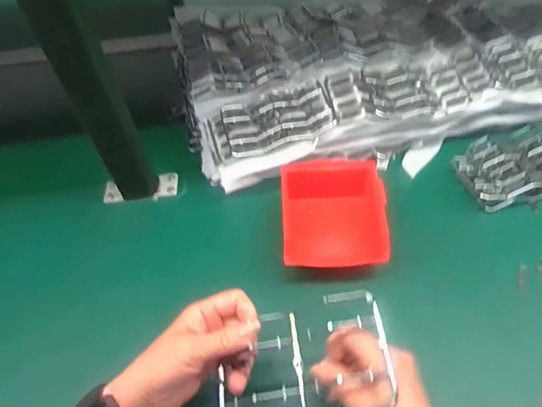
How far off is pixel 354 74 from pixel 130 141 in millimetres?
340

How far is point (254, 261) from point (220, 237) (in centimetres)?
6.8

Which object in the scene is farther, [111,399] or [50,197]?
[50,197]

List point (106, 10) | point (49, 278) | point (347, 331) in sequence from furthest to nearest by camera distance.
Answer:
point (106, 10), point (49, 278), point (347, 331)

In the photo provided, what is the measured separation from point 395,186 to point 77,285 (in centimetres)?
49.3

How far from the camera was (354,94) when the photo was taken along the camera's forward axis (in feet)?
1.913

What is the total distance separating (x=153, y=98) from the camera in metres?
1.151

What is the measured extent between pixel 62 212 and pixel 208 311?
0.356 m

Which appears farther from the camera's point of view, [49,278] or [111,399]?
[49,278]

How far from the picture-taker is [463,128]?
1.994 ft

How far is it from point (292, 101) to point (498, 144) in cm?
31.9

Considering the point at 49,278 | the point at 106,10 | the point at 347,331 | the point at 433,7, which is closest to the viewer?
the point at 347,331

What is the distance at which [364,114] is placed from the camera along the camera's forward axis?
0.560 m

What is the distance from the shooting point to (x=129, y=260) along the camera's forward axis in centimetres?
63.4

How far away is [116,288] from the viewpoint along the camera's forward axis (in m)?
0.630

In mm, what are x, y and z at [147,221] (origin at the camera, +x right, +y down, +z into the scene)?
(-187, 28, 636)

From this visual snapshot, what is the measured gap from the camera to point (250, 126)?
60.3cm

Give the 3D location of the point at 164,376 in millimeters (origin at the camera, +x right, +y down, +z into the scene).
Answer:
(-87, 143, 342)

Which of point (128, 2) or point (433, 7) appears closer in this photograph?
point (433, 7)

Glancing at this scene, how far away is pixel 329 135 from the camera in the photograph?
565 millimetres

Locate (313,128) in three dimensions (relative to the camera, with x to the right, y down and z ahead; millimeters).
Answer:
(62, -107, 573)

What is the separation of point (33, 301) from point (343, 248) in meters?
0.446

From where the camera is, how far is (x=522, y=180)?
20.98 inches
